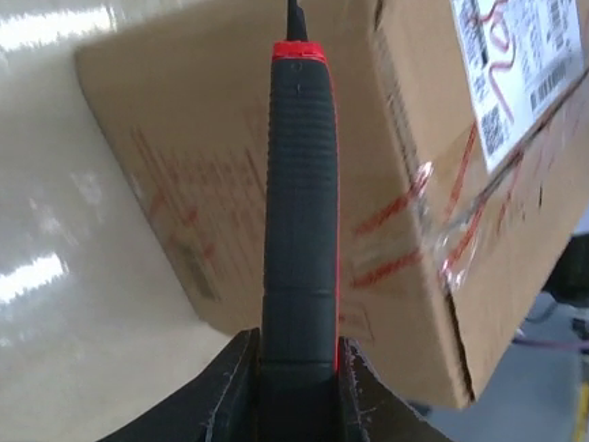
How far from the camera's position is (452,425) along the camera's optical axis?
61.9 centimetres

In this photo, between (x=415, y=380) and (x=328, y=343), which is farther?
(x=415, y=380)

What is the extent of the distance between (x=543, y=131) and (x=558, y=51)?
0.138 ft

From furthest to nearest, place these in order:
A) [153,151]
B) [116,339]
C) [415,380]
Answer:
[116,339] > [153,151] > [415,380]

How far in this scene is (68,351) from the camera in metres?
0.288

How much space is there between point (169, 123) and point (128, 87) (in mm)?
27

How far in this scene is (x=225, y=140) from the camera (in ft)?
0.747

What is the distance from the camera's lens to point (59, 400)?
0.937 feet

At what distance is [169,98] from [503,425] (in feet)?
2.347

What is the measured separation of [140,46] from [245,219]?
0.286ft

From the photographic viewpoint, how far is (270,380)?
0.113 m

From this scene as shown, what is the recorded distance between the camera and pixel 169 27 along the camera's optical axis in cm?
22.8

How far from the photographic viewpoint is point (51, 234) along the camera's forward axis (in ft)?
0.914

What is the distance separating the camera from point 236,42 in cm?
19.7

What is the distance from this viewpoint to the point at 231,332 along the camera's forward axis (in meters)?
0.333

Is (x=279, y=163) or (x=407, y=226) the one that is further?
(x=407, y=226)

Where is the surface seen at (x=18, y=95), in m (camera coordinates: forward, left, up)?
(0.265, 0.132, 0.060)

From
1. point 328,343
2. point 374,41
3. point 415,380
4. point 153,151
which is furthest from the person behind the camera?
point 153,151

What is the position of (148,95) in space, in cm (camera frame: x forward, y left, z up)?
(24.4, 6.5, 5.5)

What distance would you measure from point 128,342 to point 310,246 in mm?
230

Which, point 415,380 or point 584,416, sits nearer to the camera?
point 415,380

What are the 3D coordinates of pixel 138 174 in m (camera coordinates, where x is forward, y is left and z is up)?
(0.293, 0.084, 0.024)

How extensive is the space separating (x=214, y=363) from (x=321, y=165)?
5.0cm
